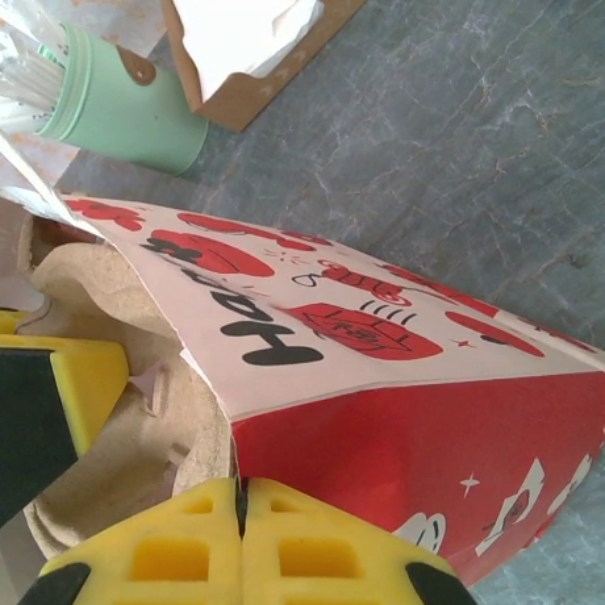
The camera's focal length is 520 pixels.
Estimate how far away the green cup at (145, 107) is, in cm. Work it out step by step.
True size ~ 15.2 cm
Edges: (64, 82), (207, 126)
Apparent size = sqrt((207 - 64)**2 + (126 - 82)**2) = 150 px
Distance from the camera = focal length * true size / apparent size = 520 * 15.2 / 150 = 52.7 cm
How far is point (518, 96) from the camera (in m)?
0.31
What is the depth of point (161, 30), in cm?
66.6
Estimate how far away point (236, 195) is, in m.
0.50
